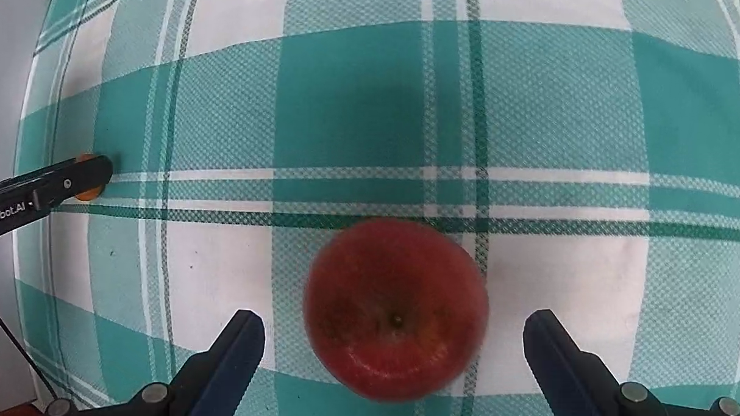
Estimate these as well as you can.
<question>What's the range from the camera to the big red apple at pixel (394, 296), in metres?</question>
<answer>0.113</answer>
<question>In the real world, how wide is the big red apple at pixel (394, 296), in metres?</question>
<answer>0.063</answer>
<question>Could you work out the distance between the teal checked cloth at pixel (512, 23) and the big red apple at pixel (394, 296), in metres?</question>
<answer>0.136</answer>
